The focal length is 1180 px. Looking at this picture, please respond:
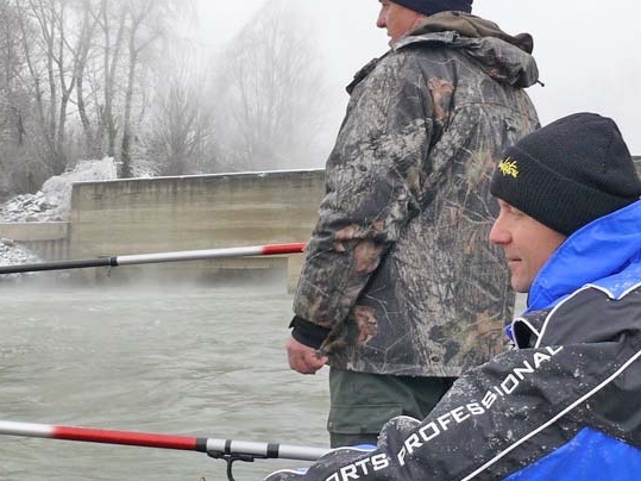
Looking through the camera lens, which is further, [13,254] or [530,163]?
[13,254]

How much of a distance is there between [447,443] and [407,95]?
141 centimetres

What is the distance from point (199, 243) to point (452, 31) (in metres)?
24.5

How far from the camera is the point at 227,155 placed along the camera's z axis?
160ft

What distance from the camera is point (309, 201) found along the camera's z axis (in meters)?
26.1

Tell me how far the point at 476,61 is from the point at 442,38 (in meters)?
0.14

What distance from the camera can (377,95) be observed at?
119 inches

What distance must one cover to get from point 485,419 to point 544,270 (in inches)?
14.1

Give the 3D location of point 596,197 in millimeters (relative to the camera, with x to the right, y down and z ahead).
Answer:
(475, -75, 2012)

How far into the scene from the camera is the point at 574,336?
5.89 ft

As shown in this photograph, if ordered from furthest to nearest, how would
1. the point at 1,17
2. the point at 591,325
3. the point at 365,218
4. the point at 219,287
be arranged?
the point at 1,17 → the point at 219,287 → the point at 365,218 → the point at 591,325

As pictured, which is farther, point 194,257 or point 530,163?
point 194,257

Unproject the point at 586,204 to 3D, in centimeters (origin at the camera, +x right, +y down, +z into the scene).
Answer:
(46, -6, 201)

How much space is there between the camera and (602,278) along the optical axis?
194 centimetres

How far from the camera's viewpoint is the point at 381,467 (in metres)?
1.79

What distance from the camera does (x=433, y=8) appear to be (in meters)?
3.23

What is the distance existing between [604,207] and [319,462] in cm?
66

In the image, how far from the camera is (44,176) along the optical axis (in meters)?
39.7

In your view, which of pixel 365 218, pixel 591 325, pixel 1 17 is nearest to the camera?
pixel 591 325

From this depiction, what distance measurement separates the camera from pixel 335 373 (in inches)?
119

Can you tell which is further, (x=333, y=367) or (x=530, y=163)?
(x=333, y=367)

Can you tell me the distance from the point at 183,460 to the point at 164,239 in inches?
856

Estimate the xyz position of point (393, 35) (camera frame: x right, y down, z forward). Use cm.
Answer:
(20, -57, 330)
